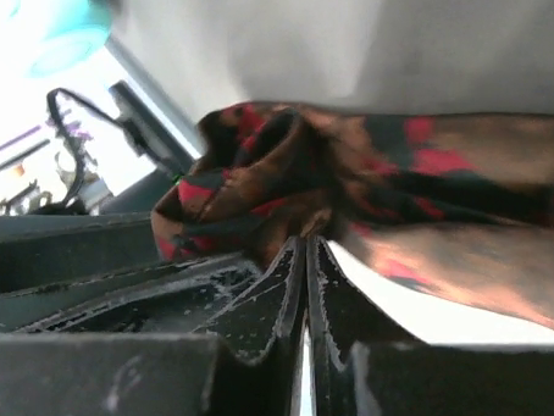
I'm trying to figure out how much farther back pixel (51, 37) is than pixel (404, 118). Any idea?
Answer:
4.5 inches
Give me the range from the camera to pixel (64, 211).
Answer:
12.0 inches
Based on this photo, what's the distance between pixel (404, 118) and pixel (64, 211)?
Answer:
9.7 inches
In this picture, how far from the camera is pixel (12, 89)?
Answer:
23.3 inches
